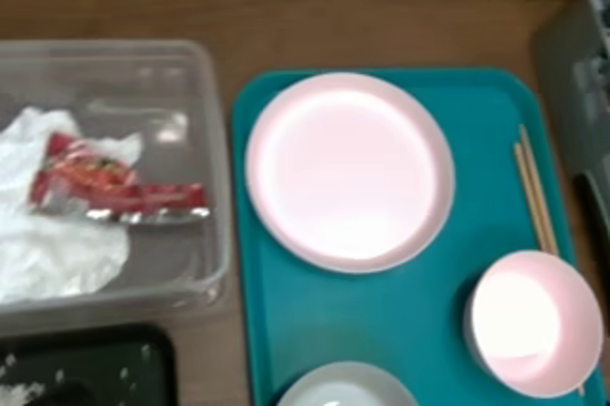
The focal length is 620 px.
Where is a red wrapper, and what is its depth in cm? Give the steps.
Position in the image: (84, 185)
Edge pixels: (42, 168), (180, 222)
Apparent span = √((180 - 42)² + (222 - 168)²) = 148 px
Physical span ≈ 11.3 cm
Depth = focal length × physical span / apparent span = 620 × 11.3 / 148 = 47.3 cm
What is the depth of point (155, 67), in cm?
47.5
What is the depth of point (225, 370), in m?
0.49
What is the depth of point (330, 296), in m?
0.53
